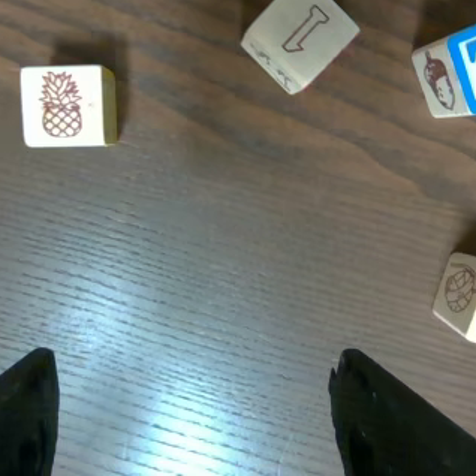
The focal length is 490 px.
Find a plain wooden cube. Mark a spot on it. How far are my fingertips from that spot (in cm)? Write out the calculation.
Where the fingertips would meet: at (185, 379), depth ≈ 9.5 cm
Plain wooden cube: at (301, 32), depth ≈ 17.5 cm
Forward = object depth - fingertip depth = 17.5 - 9.5 = 8.0 cm
Right of the fingertips ≈ 4.1 cm
Down from the fingertips ≈ -9.7 cm
Straight-line distance = sqrt(forward^2 + right^2 + down^2) = sqrt(8.0^2 + 4.1^2 + (-9.7)^2) = 13.2 cm
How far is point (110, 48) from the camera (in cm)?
20.6
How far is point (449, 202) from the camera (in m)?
0.213
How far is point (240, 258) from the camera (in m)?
0.218
